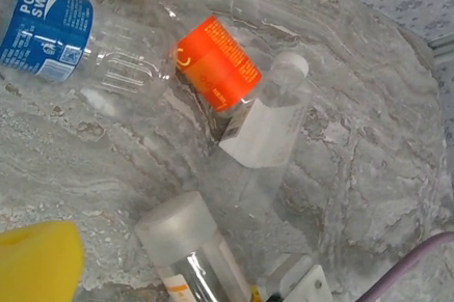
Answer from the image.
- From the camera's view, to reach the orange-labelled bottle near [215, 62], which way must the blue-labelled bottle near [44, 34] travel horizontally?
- Right
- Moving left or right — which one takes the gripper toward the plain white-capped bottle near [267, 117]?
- Left
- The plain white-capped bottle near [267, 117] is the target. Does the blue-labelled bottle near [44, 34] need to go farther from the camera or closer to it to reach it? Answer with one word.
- Farther
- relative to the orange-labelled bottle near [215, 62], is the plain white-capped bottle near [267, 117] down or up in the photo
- Down
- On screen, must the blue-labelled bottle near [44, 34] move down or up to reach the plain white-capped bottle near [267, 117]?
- Down
